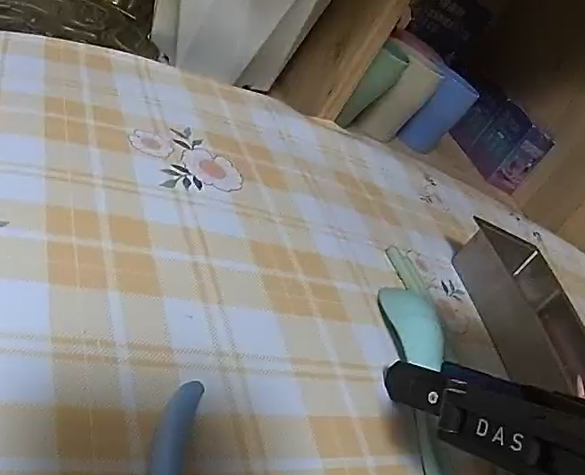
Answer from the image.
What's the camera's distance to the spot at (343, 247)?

0.336m

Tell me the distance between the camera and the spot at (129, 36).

0.491m

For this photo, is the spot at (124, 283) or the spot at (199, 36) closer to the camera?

the spot at (124, 283)

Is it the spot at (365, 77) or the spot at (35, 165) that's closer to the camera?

the spot at (35, 165)

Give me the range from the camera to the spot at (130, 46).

0.472m

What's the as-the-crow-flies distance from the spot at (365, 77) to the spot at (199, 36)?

0.158m

